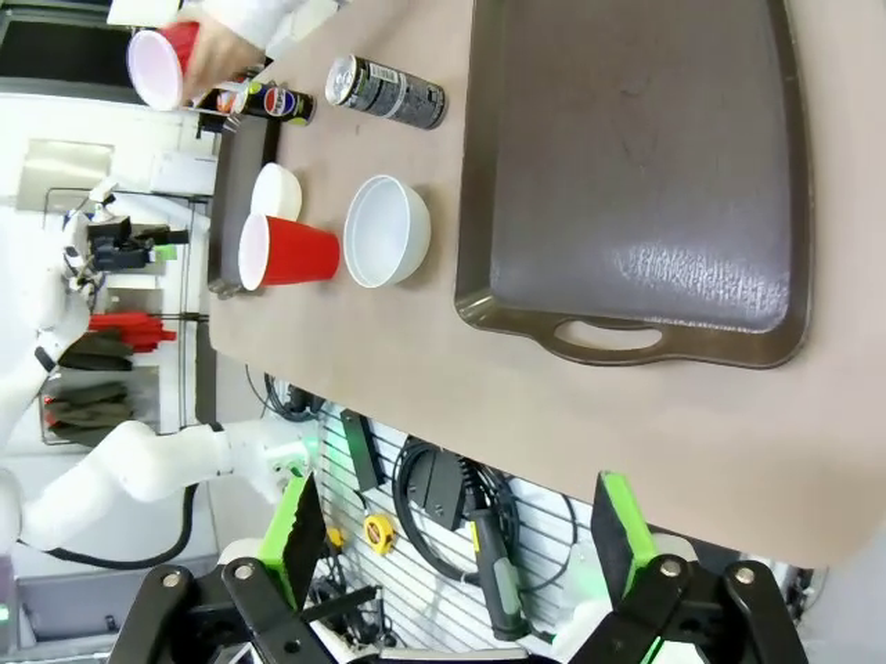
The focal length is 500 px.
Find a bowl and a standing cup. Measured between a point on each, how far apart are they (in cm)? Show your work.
Bowl: pixel (384, 231), depth ≈ 54.4 cm
Standing cup: pixel (287, 251), depth ≈ 56.7 cm
Difference across the image ≈ 12.0 cm
Depth difference = 56.7 − 54.4 = 2.3 cm
Total distance = √(difference across the image² + depth difference²) = √(12.0² + 2.3²) = 12.2 cm
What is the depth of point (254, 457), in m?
0.928
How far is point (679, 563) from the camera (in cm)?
9.4
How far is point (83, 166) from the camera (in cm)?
295.8
